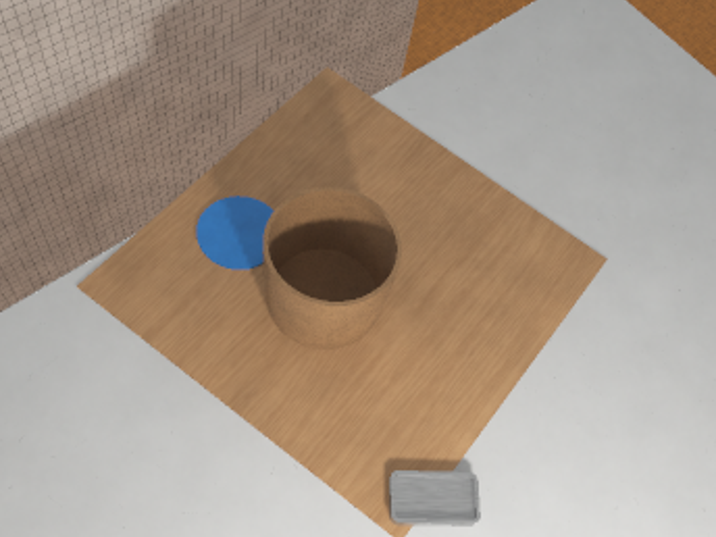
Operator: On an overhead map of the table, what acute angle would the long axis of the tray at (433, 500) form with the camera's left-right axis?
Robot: 0 deg.
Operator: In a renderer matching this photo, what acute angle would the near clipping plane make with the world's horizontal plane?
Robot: 31 deg.
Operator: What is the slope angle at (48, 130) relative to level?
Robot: 90 deg.
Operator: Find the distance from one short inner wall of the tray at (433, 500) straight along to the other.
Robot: 8.3 cm.
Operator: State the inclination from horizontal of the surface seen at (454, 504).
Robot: 0 deg.
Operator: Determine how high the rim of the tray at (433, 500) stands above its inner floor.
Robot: 0.8 cm.
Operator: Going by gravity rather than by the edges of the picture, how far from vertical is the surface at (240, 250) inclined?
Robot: 90 deg.
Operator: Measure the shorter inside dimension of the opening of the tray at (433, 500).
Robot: 4.5 cm.
